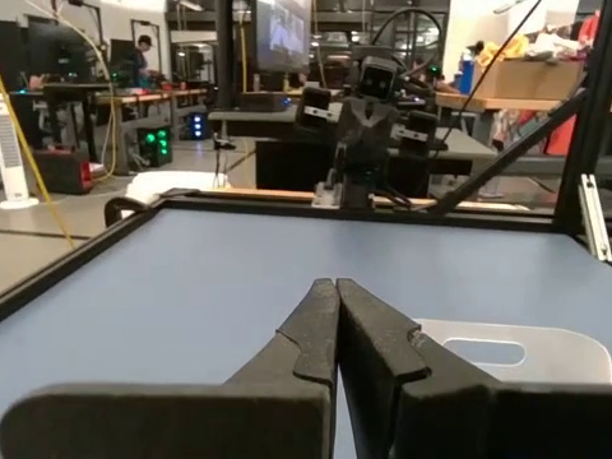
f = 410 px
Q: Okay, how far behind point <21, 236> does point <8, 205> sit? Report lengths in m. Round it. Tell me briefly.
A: 0.6 meters, approximately.
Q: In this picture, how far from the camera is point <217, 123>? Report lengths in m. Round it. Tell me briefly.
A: Depth: 1.2 meters.
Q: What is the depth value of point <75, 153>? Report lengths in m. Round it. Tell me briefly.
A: It's about 3.8 meters away.
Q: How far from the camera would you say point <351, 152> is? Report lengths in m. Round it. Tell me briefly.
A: Close to 0.7 meters.
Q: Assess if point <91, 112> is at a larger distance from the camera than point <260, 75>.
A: yes
